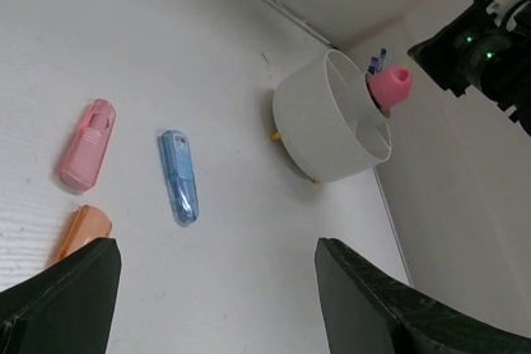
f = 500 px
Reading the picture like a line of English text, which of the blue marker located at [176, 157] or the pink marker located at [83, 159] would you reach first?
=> The pink marker
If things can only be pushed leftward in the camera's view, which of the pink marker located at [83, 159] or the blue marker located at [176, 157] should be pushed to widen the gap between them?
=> The pink marker
